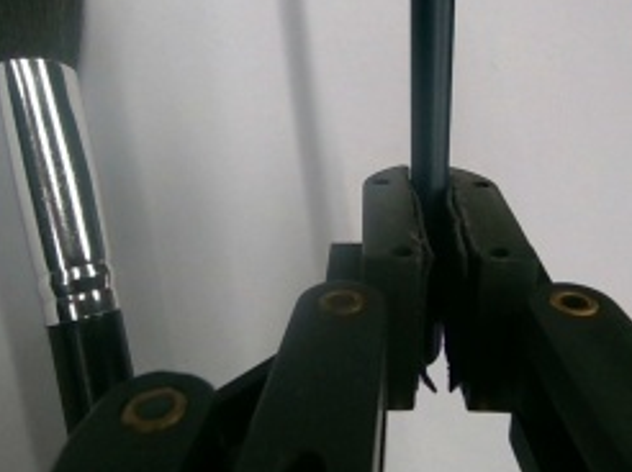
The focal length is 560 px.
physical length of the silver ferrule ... 4.5 centimeters.
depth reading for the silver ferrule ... 9.6 centimeters.
